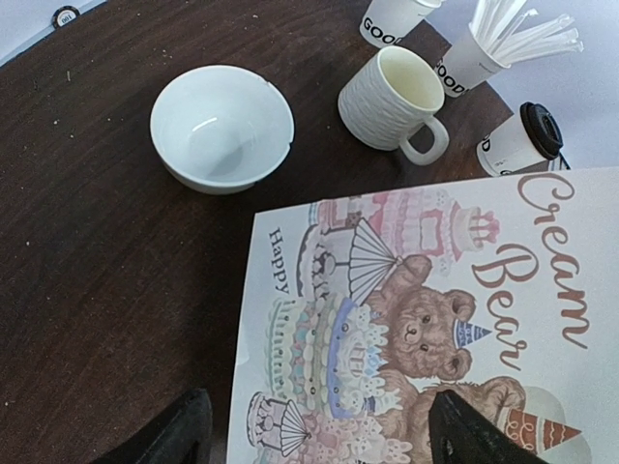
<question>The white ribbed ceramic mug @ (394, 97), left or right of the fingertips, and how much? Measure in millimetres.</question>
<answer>right by 71mm</answer>
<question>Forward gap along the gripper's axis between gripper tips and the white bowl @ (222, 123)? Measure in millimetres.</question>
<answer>240mm</answer>
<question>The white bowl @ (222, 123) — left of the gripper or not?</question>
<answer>yes</answer>
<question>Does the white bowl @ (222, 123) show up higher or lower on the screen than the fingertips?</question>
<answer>higher</answer>
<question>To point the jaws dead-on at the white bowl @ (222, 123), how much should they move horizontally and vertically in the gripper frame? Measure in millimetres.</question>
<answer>left by 93mm, up by 71mm</answer>
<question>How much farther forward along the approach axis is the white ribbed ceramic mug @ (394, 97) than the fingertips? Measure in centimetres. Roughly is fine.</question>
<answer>26cm</answer>
